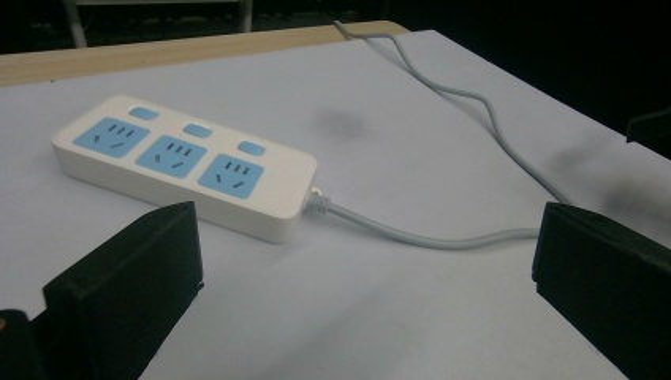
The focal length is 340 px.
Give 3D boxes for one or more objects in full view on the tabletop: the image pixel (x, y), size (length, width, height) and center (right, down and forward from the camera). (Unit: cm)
white power strip: [160, 155], [16.3, 7.1, 3.0], [-9.9, -1.5, 24.6] cm

